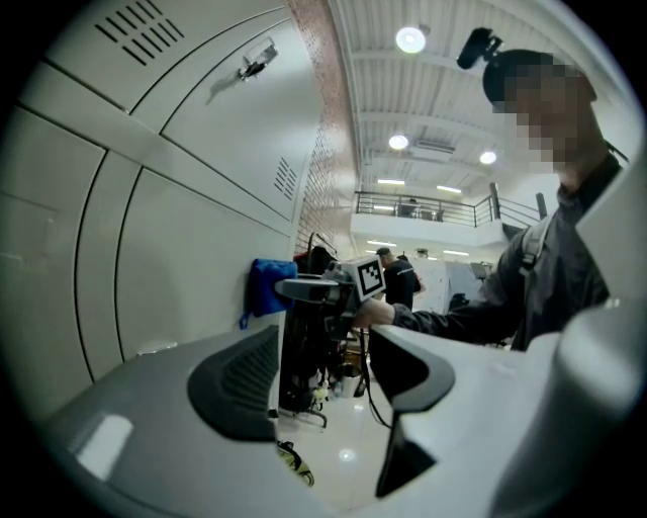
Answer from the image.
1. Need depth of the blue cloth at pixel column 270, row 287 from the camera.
209 mm from the camera.
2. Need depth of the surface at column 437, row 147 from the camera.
3687 mm from the camera.
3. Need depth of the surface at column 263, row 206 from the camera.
217 mm from the camera.
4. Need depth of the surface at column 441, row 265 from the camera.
3625 mm from the camera.
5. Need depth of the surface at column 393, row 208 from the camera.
4808 mm from the camera.
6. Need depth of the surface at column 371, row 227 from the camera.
4706 mm from the camera.
